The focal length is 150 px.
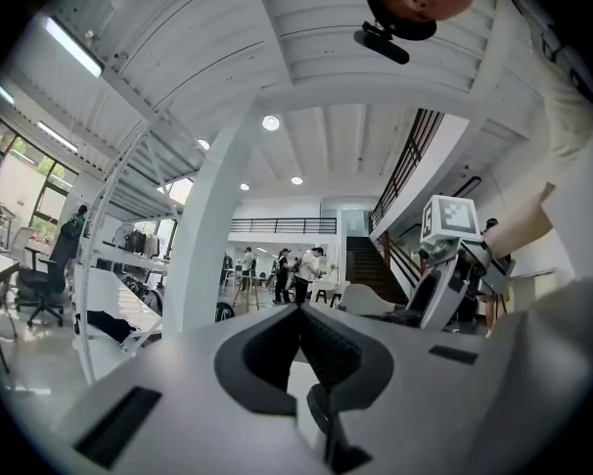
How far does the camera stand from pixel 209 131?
62.17 inches

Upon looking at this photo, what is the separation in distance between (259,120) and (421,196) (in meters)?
2.89

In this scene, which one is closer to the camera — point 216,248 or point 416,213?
point 216,248

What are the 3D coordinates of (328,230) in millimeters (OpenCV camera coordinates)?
(1343, -288, 6136)

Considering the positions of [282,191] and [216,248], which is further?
[282,191]

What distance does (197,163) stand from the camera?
1011mm

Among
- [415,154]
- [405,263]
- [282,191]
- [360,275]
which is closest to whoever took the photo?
[415,154]

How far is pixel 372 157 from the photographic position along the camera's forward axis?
5410mm

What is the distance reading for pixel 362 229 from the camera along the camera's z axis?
6.10 m

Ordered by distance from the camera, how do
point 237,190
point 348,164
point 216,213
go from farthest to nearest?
1. point 348,164
2. point 237,190
3. point 216,213

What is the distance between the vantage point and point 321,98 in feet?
3.50

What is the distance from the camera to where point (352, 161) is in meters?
5.90

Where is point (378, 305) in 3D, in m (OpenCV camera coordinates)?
(0.664, 0.554, 1.060)

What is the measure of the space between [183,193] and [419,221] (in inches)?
310.69

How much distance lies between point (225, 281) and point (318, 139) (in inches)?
251.03

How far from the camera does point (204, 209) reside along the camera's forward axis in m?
0.73

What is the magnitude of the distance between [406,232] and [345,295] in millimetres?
4069

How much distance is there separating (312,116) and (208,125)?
4.12 metres

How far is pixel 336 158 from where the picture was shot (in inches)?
232.63

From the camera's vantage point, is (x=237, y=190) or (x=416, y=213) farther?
(x=416, y=213)

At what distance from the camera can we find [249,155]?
42.05 inches

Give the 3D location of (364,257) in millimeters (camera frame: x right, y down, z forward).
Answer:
(2077, 606, 4270)

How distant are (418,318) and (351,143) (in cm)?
654.8
